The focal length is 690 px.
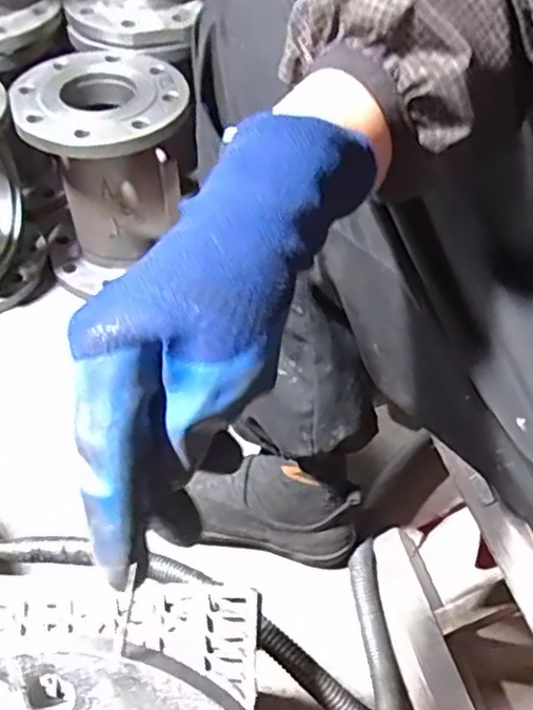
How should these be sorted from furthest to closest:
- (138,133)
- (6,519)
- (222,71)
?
(138,133), (6,519), (222,71)

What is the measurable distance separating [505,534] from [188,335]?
0.290m

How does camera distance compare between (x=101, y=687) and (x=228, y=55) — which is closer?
(x=101, y=687)

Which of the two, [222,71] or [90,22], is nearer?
[222,71]

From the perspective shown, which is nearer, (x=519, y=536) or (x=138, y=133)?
(x=519, y=536)

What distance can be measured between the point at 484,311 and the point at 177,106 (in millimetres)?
524

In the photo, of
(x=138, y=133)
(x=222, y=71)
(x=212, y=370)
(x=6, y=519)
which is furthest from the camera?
(x=138, y=133)

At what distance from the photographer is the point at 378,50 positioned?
0.280m

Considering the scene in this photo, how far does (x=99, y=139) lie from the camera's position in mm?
734

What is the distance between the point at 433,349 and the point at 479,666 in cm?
34.4

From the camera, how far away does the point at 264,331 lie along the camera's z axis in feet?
0.801

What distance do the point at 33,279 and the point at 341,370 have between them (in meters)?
0.536

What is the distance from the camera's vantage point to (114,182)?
0.796 metres

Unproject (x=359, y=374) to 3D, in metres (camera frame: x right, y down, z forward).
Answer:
(0.069, 0.016, 0.519)

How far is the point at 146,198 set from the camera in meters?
0.827

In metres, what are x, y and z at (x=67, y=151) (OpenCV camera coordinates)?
(-0.211, -0.213, 0.746)

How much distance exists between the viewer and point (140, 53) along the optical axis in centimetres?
86.5

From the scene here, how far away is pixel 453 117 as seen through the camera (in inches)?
11.15

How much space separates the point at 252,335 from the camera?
241 millimetres

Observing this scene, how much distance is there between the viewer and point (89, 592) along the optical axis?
40.1 centimetres

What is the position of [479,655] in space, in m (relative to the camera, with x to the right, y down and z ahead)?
(0.189, 0.267, 0.592)

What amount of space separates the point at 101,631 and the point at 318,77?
31.7cm
